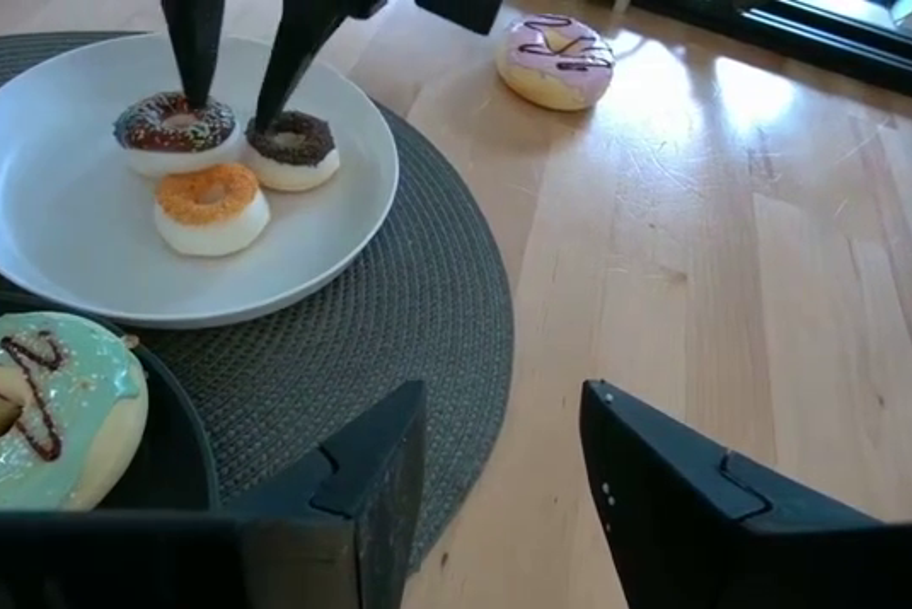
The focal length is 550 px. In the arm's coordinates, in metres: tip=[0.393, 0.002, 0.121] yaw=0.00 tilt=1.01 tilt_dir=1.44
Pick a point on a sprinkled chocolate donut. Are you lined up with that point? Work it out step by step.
Sprinkled chocolate donut: at (159, 127)
Spot straight below the gripper: (417, 555)
Offset right in the picture ≈ -0.138 m
Offset up in the picture ≈ 0.178 m
Picture right, in the arm's axes = (cos(yaw), sin(yaw)) = (cos(0.00), sin(0.00)) = (1.000, 0.000)
Picture up, in the arm's axes = (-sin(yaw), cos(yaw)) = (0.000, 1.000)
Move = offset right × picture right + offset up × picture up = -0.138 × (1.000, 0.000) + 0.178 × (0.000, 1.000) = (-0.138, 0.178) m
Target = tip + move = (0.393, 0.002) + (-0.138, 0.178) = (0.255, 0.180) m
Distance to move = √((-0.138)² + 0.178²) = 0.225 m
Lined up (within 0.02 m)? 0.225 ≥ 0.02, so no
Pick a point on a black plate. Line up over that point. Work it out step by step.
Black plate: at (169, 478)
Spot straight below the gripper: (417, 555)
Offset right in the picture ≈ -0.088 m
Offset up in the picture ≈ 0.017 m
Picture right, in the arm's axes = (cos(yaw), sin(yaw)) = (cos(0.00), sin(0.00)) = (1.000, 0.000)
Picture up, in the arm's axes = (-sin(yaw), cos(yaw)) = (0.000, 1.000)
Move = offset right × picture right + offset up × picture up = -0.088 × (1.000, 0.000) + 0.017 × (0.000, 1.000) = (-0.088, 0.017) m
Target = tip + move = (0.393, 0.002) + (-0.088, 0.017) = (0.305, 0.019) m
Distance to move = √((-0.088)² + 0.017²) = 0.090 m
Lined up before the move (within 0.02 m)? 0.090 ≥ 0.02, so no
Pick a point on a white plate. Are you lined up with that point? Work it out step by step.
White plate: at (51, 203)
Spot straight below the gripper: (417, 555)
Offset right in the picture ≈ -0.179 m
Offset up in the picture ≈ 0.142 m
Picture right, in the arm's axes = (cos(yaw), sin(yaw)) = (cos(0.00), sin(0.00)) = (1.000, 0.000)
Picture up, in the arm's axes = (-sin(yaw), cos(yaw)) = (0.000, 1.000)
Move = offset right × picture right + offset up × picture up = -0.179 × (1.000, 0.000) + 0.142 × (0.000, 1.000) = (-0.179, 0.142) m
Target = tip + move = (0.393, 0.002) + (-0.179, 0.142) = (0.214, 0.144) m
Distance to move = √((-0.179)² + 0.142²) = 0.228 m
Lined up (within 0.02 m)? 0.228 ≥ 0.02, so no
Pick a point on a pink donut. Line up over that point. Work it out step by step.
Pink donut: at (556, 58)
Spot straight below the gripper: (417, 555)
Offset right in the picture ≈ 0.076 m
Offset up in the picture ≈ 0.313 m
Picture right, in the arm's axes = (cos(yaw), sin(yaw)) = (cos(0.00), sin(0.00)) = (1.000, 0.000)
Picture up, in the arm's axes = (-sin(yaw), cos(yaw)) = (0.000, 1.000)
Move = offset right × picture right + offset up × picture up = 0.076 × (1.000, 0.000) + 0.313 × (0.000, 1.000) = (0.076, 0.313) m
Target = tip + move = (0.393, 0.002) + (0.076, 0.313) = (0.469, 0.315) m
Distance to move = √(0.076² + 0.313²) = 0.322 m
Lined up before the move (within 0.02 m)? 0.322 ≥ 0.02, so no
